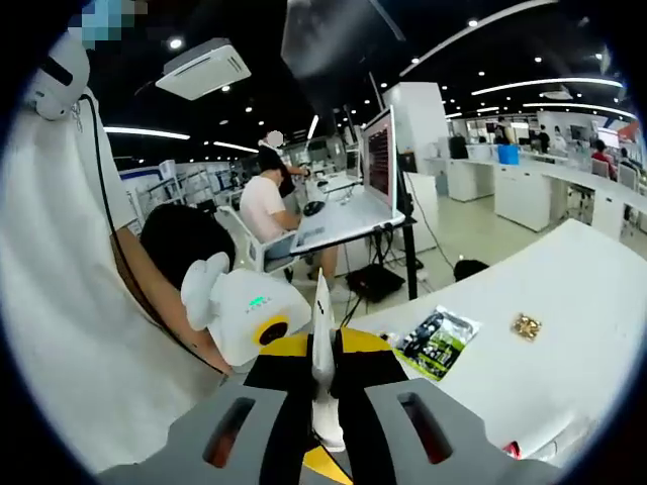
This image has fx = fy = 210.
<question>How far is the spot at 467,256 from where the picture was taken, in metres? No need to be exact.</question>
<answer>1.71</answer>
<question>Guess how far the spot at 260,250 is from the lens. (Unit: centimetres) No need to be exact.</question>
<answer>141</answer>
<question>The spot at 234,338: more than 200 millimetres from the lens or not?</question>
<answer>Nope</answer>
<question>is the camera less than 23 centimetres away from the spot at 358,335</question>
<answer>Yep</answer>
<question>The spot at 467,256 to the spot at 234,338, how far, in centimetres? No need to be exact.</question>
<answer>213</answer>
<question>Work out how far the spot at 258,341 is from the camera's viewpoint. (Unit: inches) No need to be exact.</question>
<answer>5</answer>
